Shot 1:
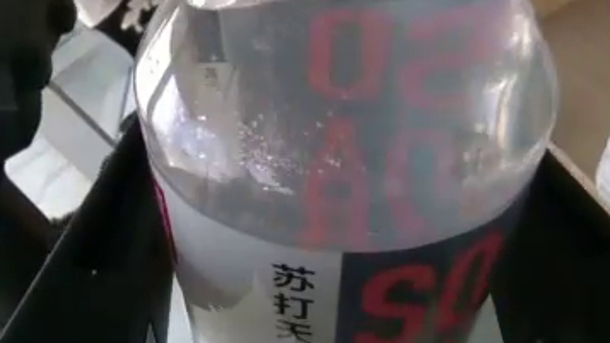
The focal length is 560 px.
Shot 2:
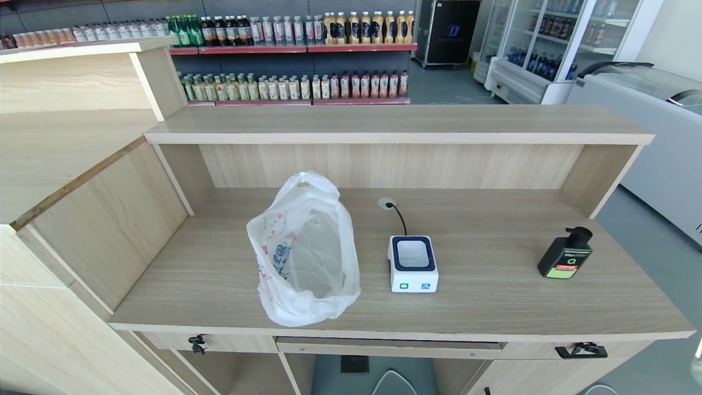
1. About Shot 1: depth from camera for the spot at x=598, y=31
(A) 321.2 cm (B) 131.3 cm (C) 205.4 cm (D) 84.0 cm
(D)
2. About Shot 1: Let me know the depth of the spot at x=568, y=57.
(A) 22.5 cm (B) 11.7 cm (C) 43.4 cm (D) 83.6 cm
(D)
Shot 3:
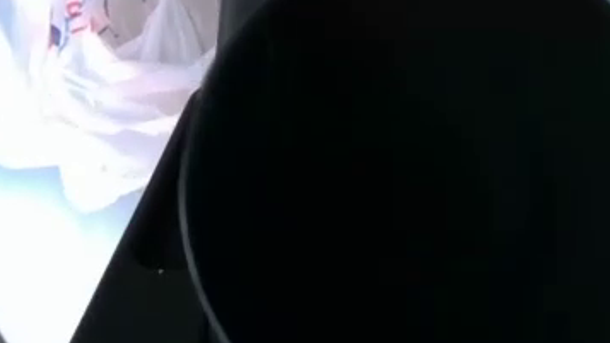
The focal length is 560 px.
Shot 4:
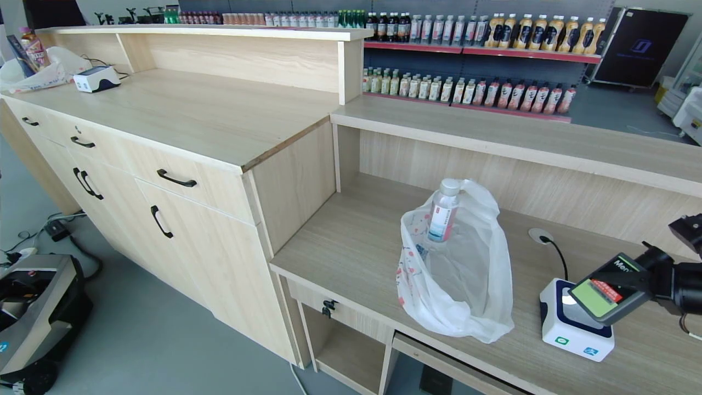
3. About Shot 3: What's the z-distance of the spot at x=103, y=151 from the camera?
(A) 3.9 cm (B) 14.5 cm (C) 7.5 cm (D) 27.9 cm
(D)
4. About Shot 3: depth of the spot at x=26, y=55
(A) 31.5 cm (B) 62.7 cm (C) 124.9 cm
(A)
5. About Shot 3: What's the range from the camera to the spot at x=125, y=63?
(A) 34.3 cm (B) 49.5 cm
(A)
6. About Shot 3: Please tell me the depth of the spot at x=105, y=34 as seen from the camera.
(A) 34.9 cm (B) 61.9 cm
(A)
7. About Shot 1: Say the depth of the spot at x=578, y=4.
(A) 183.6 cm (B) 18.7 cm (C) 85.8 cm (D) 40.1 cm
(C)
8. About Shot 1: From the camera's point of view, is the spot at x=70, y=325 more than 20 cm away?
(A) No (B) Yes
(A)
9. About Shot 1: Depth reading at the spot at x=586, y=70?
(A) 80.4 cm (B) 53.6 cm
(A)
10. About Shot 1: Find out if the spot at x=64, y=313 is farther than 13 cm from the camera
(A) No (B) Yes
(A)
